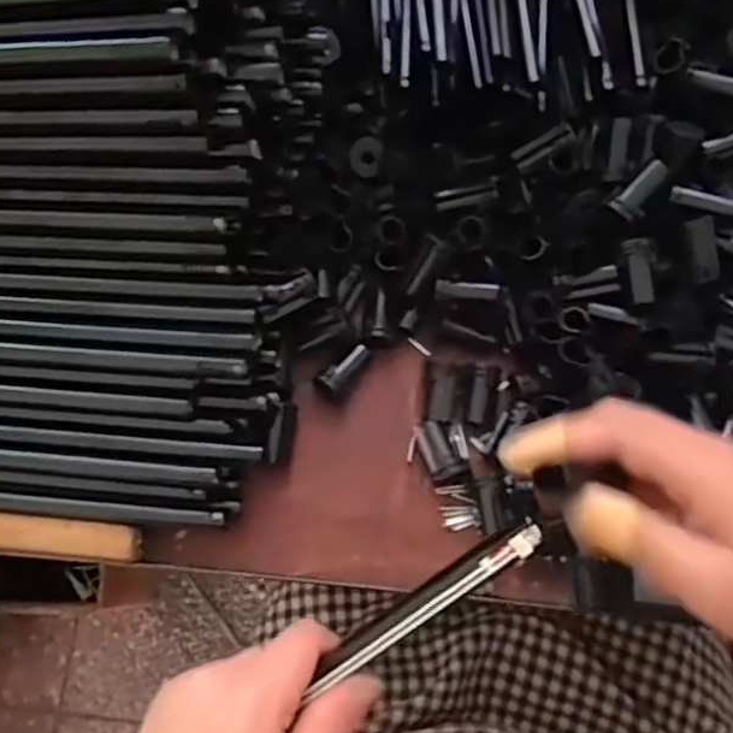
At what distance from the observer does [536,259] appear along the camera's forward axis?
1.281ft

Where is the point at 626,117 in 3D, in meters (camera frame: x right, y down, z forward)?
(0.145, -0.140, 0.399)

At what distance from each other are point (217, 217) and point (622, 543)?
22.5cm

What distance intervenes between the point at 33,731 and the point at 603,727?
83.7 cm

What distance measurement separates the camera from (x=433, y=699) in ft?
1.553

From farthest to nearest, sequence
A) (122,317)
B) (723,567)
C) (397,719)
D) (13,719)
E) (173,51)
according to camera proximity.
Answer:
(13,719) > (397,719) > (122,317) > (173,51) > (723,567)

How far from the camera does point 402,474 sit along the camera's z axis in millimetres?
401

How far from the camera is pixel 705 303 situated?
1.285 ft

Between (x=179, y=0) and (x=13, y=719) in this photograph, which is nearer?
(x=179, y=0)

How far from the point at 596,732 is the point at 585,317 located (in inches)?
11.66

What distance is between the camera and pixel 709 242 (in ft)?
1.257

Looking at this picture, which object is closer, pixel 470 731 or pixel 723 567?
pixel 723 567

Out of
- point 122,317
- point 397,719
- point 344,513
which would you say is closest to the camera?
point 122,317

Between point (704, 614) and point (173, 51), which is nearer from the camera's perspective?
point (704, 614)

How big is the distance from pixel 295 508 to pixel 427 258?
6.24 inches

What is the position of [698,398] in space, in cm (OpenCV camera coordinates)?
(18.5, 1.8, 39.9)

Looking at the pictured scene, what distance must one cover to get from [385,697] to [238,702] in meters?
0.260

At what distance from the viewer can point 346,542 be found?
0.389 metres

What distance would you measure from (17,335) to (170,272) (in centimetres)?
8.9

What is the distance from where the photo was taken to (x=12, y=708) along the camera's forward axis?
97.9 centimetres

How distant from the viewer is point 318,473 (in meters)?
0.399

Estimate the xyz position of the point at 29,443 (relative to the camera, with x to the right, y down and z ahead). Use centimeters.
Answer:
(-17.6, 4.0, 36.0)

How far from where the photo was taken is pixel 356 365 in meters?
0.403
